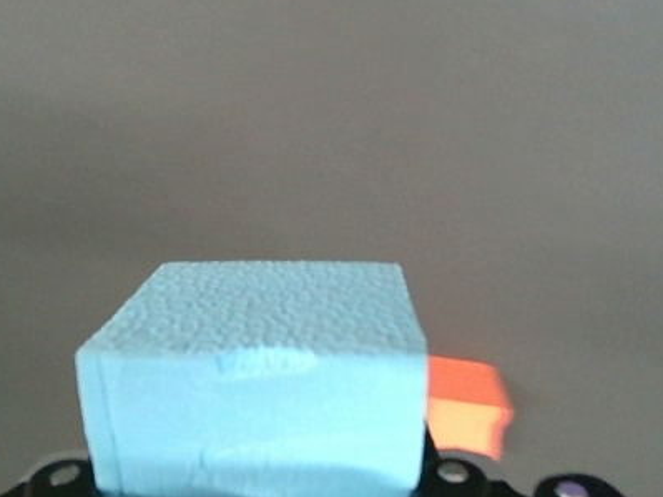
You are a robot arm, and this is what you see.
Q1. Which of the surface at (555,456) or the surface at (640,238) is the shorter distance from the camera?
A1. surface at (640,238)

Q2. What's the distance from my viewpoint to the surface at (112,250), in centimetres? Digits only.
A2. 52.4

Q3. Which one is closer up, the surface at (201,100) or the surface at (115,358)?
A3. surface at (115,358)

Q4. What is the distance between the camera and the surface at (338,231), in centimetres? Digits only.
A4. 51.9

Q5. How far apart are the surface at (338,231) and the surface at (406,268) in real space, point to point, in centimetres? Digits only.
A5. 6.4

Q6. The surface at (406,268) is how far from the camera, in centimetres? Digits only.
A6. 53.2

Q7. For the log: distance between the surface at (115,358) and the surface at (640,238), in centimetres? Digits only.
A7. 50.0

